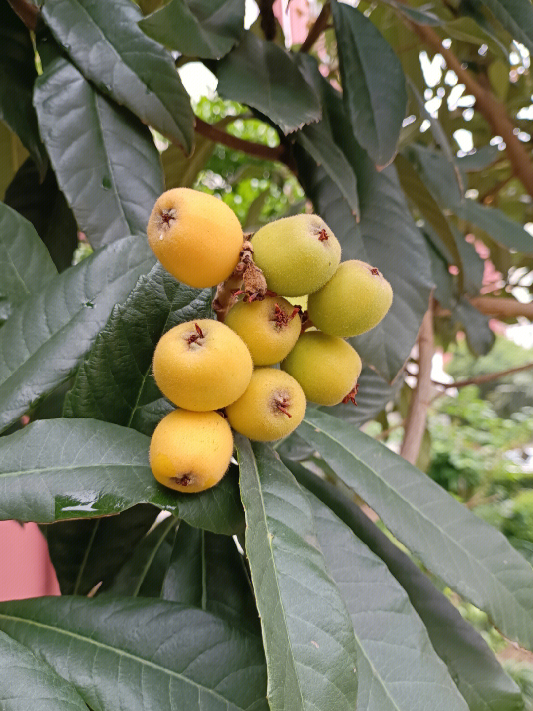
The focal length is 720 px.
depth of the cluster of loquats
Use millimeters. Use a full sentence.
The estimated depth of the cluster of loquats from the camera is 251 millimetres.
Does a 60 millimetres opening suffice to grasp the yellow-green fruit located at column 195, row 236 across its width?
Yes
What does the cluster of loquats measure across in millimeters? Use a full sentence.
Width-wise, the cluster of loquats comes in at 85 millimetres.
